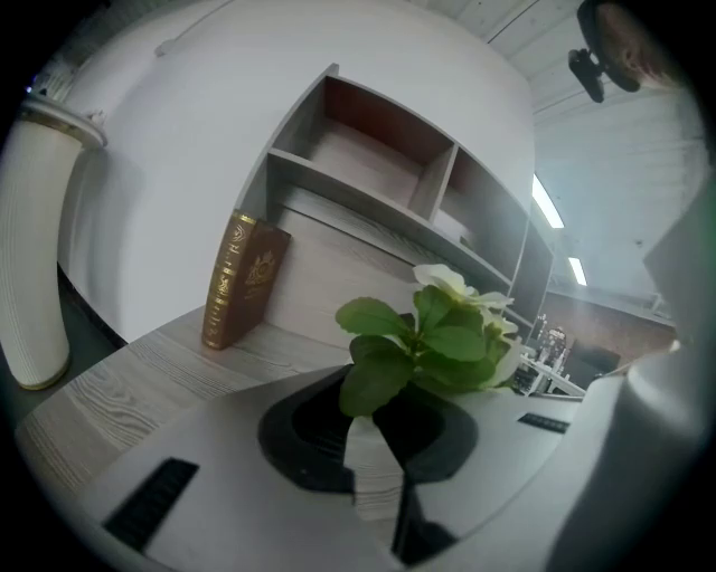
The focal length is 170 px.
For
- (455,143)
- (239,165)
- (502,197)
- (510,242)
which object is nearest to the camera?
(455,143)

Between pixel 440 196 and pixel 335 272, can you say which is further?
pixel 335 272

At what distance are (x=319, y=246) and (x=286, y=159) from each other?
0.19 metres

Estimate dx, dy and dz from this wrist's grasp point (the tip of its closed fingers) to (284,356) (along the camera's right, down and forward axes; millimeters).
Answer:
(-151, 85, 183)

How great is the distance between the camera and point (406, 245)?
40.1cm

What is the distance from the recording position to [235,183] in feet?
1.03

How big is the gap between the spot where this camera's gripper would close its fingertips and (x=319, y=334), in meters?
0.33

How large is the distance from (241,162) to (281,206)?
6.67 inches

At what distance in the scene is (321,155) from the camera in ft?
1.11

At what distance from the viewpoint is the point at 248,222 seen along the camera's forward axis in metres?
0.20

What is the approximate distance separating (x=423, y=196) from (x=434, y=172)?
0.06 m

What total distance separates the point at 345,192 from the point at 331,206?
8.0 cm

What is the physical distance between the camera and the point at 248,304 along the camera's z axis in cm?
27.6

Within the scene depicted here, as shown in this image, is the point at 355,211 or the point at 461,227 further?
the point at 461,227

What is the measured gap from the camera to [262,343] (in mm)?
298

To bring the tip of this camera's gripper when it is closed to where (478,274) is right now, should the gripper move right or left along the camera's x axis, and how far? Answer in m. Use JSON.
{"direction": "right", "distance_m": 0.316}

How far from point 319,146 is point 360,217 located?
206mm

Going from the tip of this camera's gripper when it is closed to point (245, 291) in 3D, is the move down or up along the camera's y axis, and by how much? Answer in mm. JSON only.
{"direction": "up", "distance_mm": 43}

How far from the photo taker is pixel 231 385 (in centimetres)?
17.5

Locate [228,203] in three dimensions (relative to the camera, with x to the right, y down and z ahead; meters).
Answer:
(-0.311, -0.194, 0.320)

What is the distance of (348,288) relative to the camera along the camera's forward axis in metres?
0.41

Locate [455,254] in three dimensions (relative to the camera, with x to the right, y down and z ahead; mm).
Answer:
(216, -70, 347)

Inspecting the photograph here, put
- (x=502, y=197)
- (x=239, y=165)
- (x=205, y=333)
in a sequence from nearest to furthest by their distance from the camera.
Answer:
(x=205, y=333), (x=239, y=165), (x=502, y=197)

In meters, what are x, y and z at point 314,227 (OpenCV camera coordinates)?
(-0.101, -0.131, 0.365)

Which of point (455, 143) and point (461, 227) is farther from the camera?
point (461, 227)

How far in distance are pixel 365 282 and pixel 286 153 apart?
1.019 ft

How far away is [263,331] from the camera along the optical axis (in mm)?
338
